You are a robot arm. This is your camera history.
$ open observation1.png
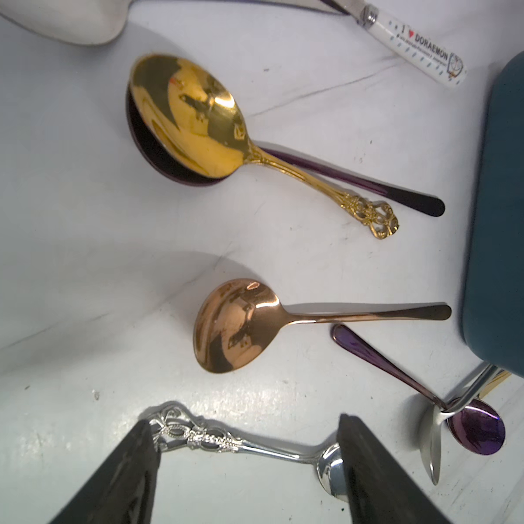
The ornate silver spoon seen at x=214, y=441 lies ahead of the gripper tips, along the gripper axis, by 3.1 cm.
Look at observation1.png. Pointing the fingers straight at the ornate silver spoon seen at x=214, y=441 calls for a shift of 1.3 cm left and 5.2 cm down.
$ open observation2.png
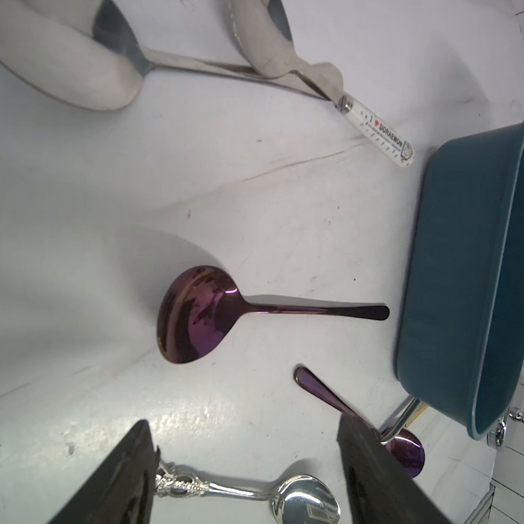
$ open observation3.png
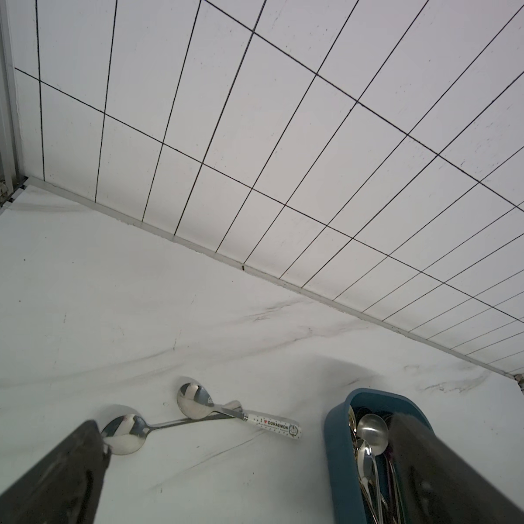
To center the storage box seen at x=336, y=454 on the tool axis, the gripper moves 12.1 cm right and 28.5 cm down.
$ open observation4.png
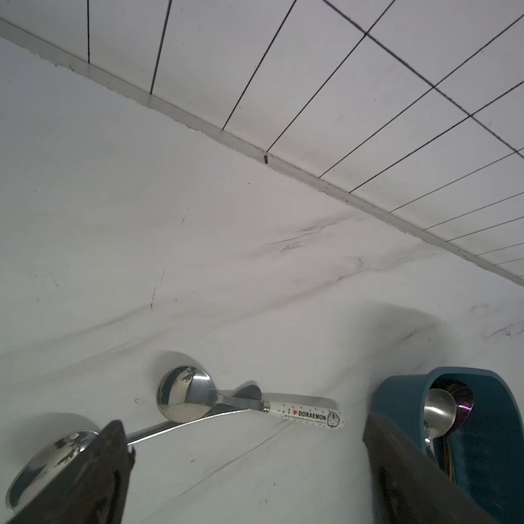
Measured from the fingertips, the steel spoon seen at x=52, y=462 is 14.9 cm away.
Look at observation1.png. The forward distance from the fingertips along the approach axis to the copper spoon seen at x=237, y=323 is 4.3 cm.
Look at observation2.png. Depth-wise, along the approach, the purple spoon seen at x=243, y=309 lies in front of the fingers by 6.7 cm.
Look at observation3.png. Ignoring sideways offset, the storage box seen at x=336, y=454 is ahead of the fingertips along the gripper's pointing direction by 17.0 cm.
